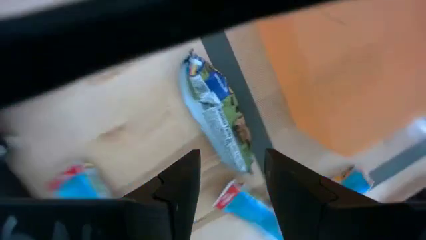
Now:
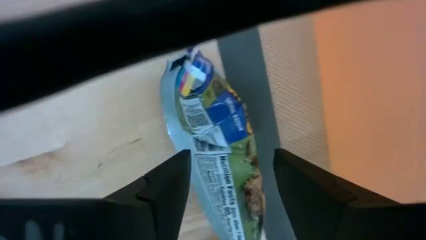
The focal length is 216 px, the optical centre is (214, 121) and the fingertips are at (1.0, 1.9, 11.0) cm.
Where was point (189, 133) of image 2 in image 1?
[198, 99]
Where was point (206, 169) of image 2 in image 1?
[210, 119]
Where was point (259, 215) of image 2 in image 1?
[246, 139]
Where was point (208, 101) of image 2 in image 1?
[204, 76]
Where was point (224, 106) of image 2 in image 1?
[214, 79]
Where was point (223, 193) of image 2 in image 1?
[223, 130]
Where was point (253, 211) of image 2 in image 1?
[242, 137]
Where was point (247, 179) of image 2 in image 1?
[235, 119]
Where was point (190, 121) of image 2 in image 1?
[197, 90]
